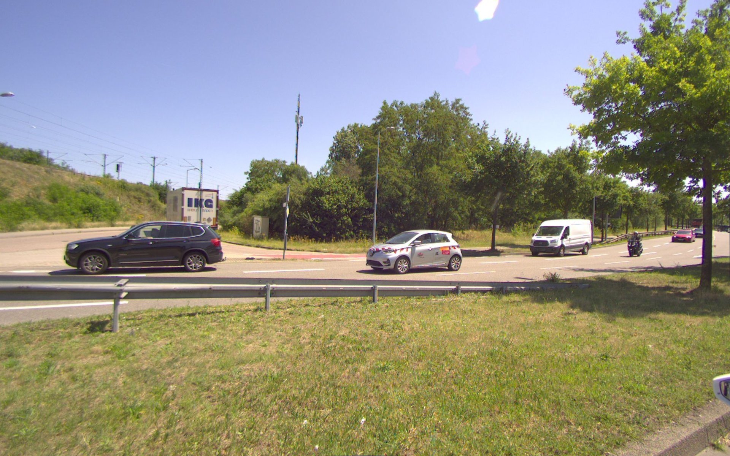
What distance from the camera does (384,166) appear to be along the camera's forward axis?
3117 cm

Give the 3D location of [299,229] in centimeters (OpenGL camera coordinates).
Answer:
(-581, 12, -3163)

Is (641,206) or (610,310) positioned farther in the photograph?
(641,206)

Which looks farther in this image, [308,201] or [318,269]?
[308,201]

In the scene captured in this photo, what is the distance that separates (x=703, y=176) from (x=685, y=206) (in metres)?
82.8

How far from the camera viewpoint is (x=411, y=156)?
38606 mm

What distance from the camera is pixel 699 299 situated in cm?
778

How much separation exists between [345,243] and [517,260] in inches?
503

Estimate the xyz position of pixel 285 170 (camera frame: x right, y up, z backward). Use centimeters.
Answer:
(-957, 679, -4345)

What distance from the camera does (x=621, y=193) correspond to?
1594 inches

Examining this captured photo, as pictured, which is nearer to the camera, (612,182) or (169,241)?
(169,241)

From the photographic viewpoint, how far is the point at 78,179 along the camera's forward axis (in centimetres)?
4638

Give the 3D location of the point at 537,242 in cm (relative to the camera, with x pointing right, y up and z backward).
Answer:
(1168, -78, -2570)

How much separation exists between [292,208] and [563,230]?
811 inches

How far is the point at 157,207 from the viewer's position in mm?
57430

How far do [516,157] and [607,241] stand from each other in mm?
21112

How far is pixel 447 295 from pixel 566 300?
91.7 inches

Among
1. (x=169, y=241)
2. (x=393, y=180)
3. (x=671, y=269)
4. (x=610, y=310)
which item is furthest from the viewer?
(x=393, y=180)

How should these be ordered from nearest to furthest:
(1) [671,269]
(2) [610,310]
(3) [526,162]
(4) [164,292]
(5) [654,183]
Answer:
(4) [164,292]
(2) [610,310]
(5) [654,183]
(1) [671,269]
(3) [526,162]

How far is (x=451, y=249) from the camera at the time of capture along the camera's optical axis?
1471cm

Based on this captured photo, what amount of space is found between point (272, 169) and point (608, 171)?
1749 inches

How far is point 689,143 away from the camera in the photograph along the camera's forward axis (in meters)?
7.43

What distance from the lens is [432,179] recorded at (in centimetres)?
3477
